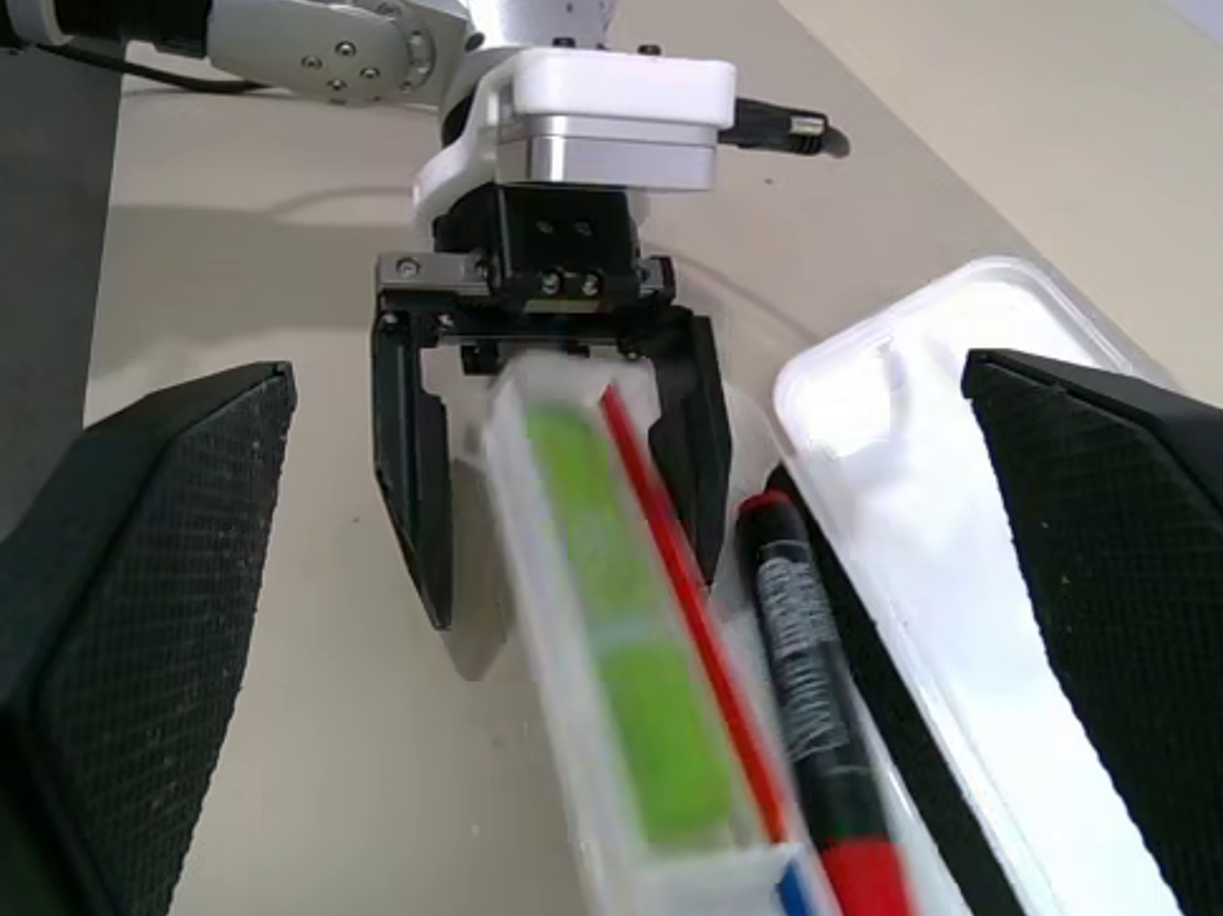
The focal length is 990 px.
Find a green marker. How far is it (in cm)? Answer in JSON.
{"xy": [672, 735], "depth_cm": 20.8}
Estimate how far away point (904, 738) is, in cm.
24.8
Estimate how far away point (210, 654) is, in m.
0.078
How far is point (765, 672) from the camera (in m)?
0.260
